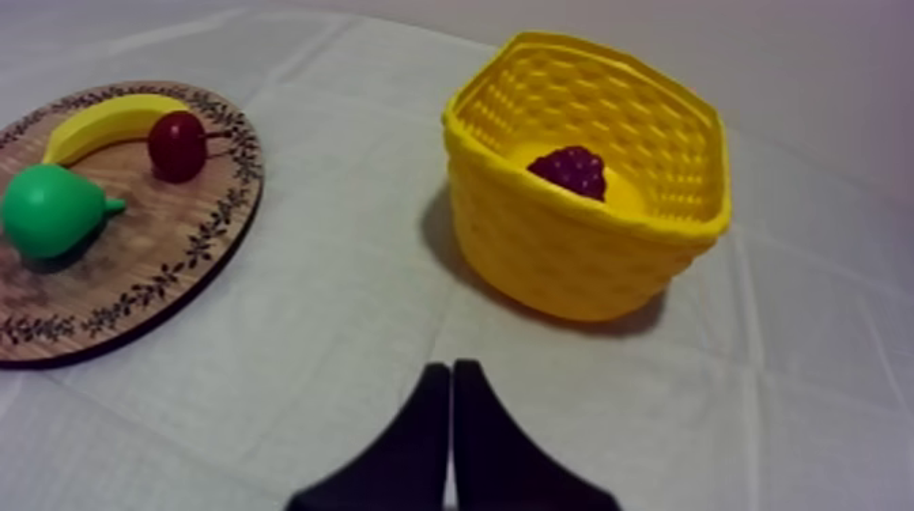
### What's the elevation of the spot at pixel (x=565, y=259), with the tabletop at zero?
2.5 in.

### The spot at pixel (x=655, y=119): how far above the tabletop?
2.6 in.

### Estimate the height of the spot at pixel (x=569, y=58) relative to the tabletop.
3.5 in.

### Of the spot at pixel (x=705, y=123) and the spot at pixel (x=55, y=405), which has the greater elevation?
The spot at pixel (x=705, y=123).

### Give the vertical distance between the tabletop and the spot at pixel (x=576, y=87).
2.6 in.

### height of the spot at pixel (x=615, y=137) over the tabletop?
1.4 in.

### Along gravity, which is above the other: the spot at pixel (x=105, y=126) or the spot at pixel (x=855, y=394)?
The spot at pixel (x=105, y=126).

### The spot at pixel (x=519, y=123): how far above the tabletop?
1.0 in.

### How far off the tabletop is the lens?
10.2 in.

